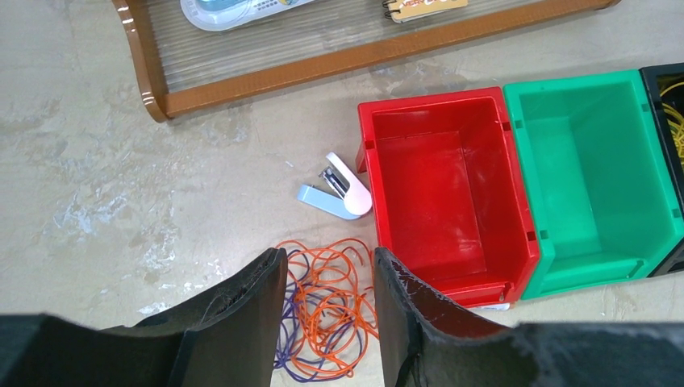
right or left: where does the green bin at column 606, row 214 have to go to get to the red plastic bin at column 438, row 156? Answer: Left.
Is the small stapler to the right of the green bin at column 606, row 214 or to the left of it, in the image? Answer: Left.
